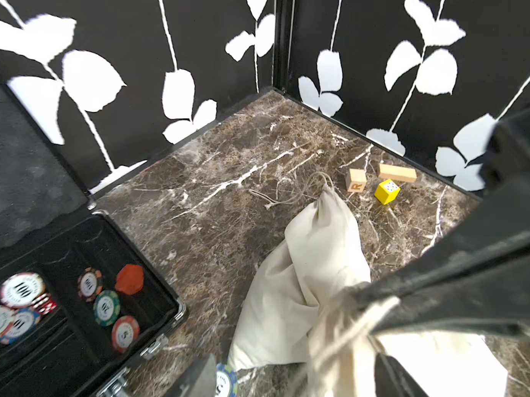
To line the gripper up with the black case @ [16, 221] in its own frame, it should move 344 millimeters to the left and 55 millimeters down.
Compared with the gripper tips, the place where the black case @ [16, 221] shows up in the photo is higher.
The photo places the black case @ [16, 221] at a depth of 317 millimeters.
